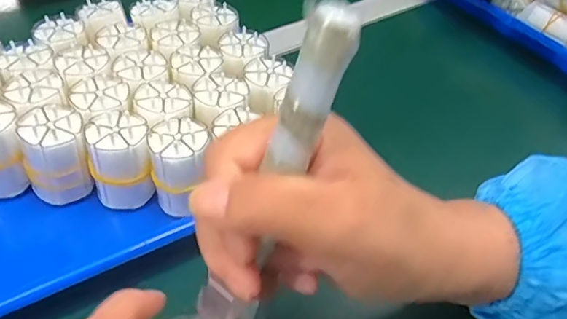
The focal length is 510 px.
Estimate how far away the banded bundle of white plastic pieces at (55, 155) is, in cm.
33.5
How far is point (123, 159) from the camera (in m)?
0.319
